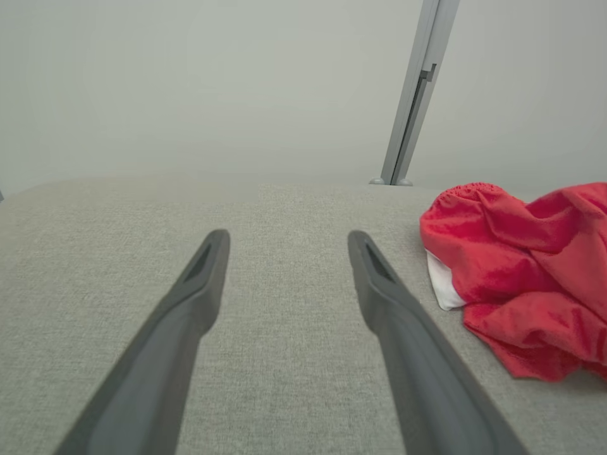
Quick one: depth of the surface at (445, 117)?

70.2 centimeters

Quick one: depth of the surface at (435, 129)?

71.7 centimeters

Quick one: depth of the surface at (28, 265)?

27.1 centimeters

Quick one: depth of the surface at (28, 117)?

67.6 centimeters

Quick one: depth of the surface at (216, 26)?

57.7 centimeters

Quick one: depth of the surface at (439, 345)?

6.6 centimeters

